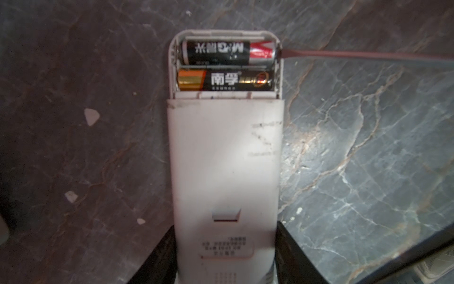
**Question:** Gripper-to-remote @ [224, 160] alignment offset, please. In inches, please. Answer in a sentence.
**Answer:** In its own frame, the gripper should go toward the remote @ [224, 160] by 0.0 inches right and 1.9 inches up.

